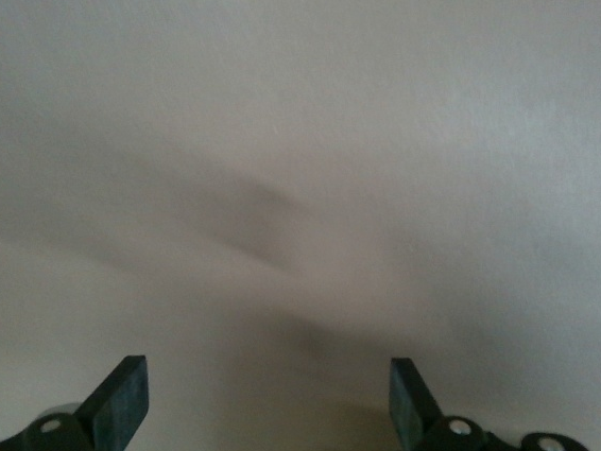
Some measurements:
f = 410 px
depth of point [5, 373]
26.6 centimeters
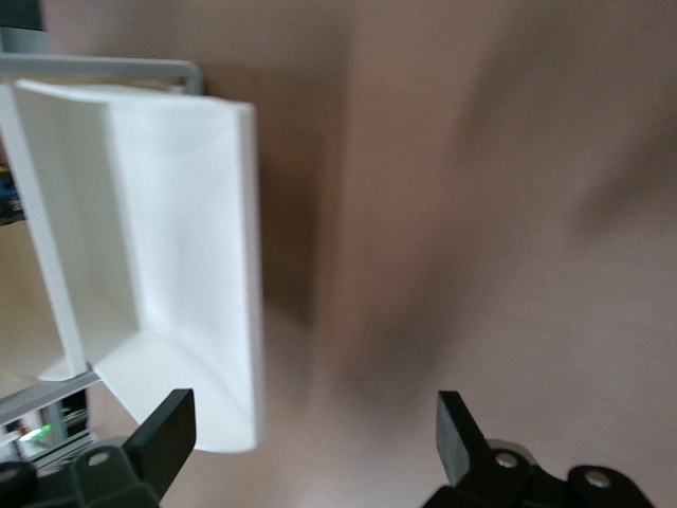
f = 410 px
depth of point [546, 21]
18.9 centimeters
